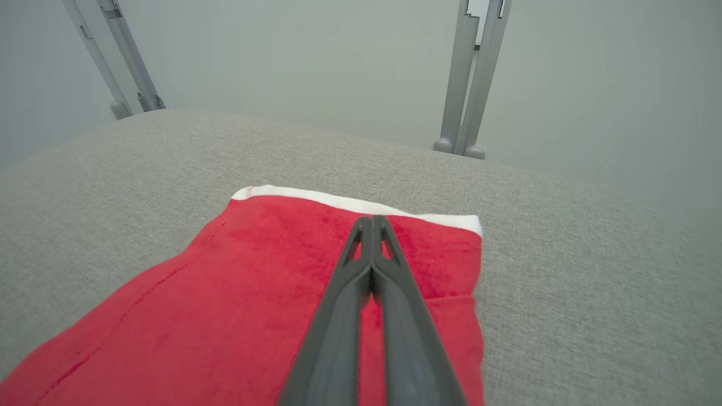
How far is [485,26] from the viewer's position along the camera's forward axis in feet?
1.503

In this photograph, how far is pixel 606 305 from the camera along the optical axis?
156mm

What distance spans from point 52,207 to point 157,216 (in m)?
0.125

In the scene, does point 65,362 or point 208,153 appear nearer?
point 65,362

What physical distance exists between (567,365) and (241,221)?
0.186m

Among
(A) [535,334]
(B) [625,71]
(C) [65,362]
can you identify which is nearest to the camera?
(C) [65,362]

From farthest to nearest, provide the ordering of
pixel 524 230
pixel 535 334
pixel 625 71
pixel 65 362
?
1. pixel 625 71
2. pixel 524 230
3. pixel 535 334
4. pixel 65 362

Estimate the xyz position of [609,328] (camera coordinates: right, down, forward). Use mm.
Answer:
(136, 70, 145)

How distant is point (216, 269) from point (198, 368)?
0.046 metres

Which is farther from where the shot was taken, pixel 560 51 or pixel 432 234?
pixel 560 51

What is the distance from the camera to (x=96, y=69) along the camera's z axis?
2.669 feet

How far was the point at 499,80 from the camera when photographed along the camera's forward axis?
19.41 inches

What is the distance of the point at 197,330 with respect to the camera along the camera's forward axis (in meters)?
0.112

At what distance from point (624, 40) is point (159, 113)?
0.738 metres

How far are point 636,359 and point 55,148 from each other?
2.121ft

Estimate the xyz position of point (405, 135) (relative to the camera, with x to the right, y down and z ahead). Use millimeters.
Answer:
(104, -151, 644)

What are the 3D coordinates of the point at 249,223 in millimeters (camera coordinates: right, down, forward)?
(-63, 13, 157)

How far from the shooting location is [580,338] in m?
0.142

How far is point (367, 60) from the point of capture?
58.5cm

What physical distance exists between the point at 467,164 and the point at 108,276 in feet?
1.055

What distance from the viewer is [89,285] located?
0.588ft

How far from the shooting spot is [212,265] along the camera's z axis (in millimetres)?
139

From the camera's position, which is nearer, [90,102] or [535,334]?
[535,334]
